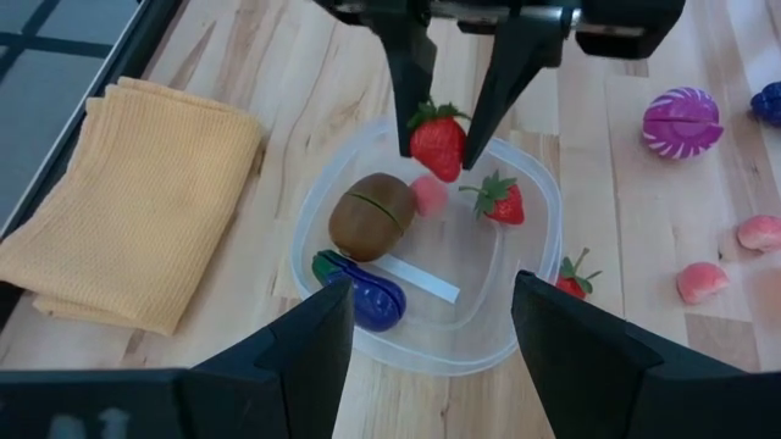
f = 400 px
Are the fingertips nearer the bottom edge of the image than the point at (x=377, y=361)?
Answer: No.
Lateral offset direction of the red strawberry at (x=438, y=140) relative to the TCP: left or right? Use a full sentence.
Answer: Relative to the end effector, the red strawberry at (x=438, y=140) falls on the right.
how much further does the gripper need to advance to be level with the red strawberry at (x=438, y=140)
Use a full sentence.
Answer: The approach-axis offset between the TCP and the red strawberry at (x=438, y=140) is 0.118 m.
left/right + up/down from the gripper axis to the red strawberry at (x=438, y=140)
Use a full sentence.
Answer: The sideways and vertical offset from the gripper's axis to the red strawberry at (x=438, y=140) is 0.013 m right and 0.025 m up.
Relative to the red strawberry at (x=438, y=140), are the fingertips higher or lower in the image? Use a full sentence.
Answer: The fingertips are lower in the image.
